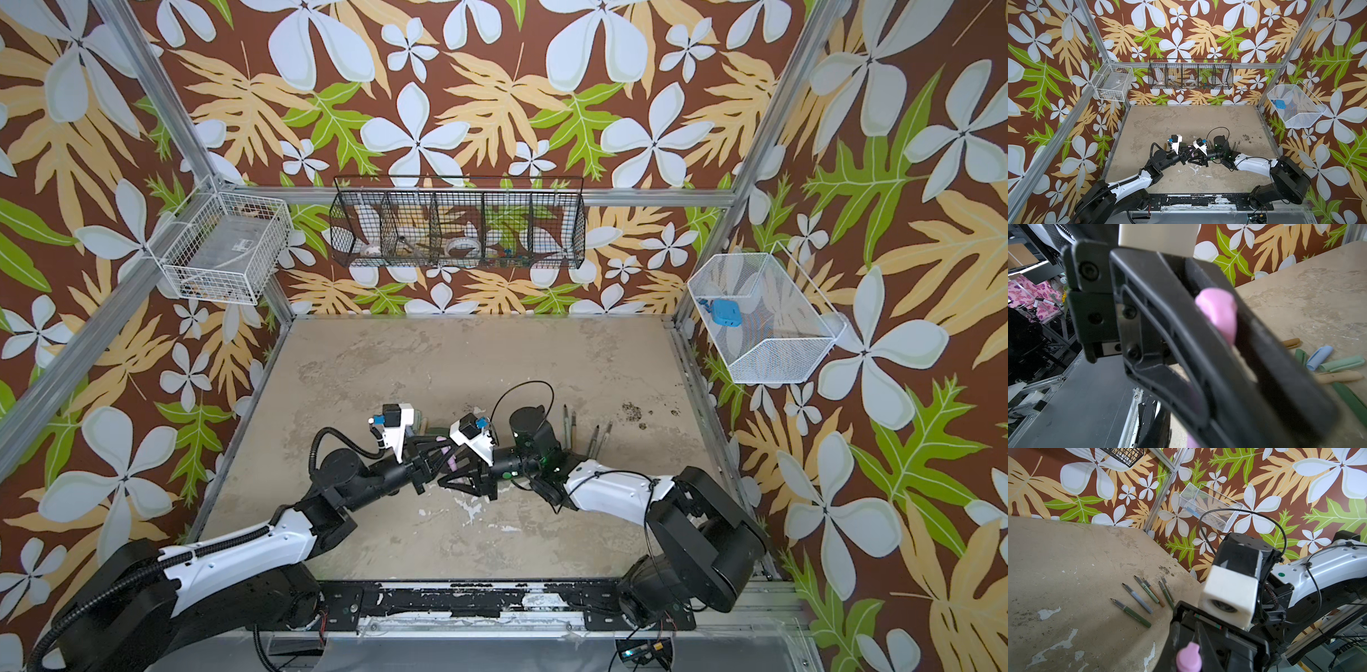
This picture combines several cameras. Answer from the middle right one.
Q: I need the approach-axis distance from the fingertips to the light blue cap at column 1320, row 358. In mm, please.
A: 120
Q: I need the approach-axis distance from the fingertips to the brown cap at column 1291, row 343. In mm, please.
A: 167
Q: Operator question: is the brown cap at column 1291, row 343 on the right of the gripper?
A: Yes.
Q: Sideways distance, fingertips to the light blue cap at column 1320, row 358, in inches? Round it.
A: right: 9
